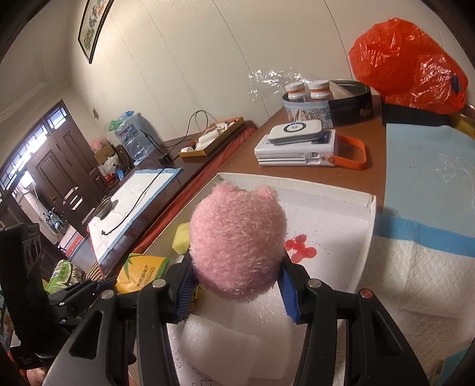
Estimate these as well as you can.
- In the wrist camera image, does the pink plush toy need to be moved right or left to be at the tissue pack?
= left
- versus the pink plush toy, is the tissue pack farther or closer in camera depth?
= farther
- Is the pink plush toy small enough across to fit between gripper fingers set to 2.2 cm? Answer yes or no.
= no
